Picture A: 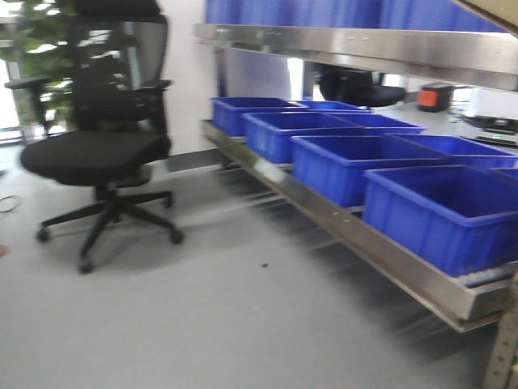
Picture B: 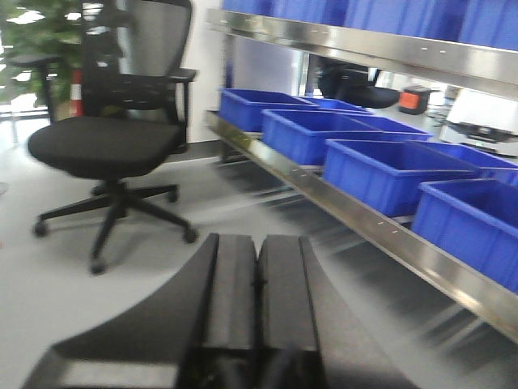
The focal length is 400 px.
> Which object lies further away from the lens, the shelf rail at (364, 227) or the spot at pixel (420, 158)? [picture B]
spot at pixel (420, 158)
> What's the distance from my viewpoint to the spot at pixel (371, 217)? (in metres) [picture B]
1.33
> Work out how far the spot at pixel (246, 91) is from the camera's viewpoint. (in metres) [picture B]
2.24
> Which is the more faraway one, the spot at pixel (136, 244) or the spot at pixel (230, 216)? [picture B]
spot at pixel (230, 216)
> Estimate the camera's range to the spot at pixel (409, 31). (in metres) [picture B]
1.11
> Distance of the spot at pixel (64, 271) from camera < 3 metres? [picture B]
Yep
